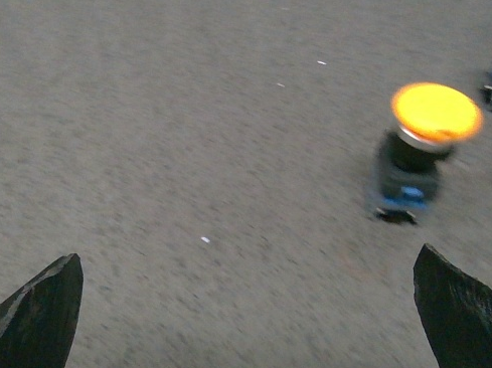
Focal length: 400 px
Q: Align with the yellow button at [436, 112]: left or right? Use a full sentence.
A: Measured against the claw, the yellow button at [436, 112] lies right.
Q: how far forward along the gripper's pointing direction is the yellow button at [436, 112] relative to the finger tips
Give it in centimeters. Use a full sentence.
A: Measured along the approach axis, the fingertips are short of the yellow button at [436, 112] by 11.2 cm.
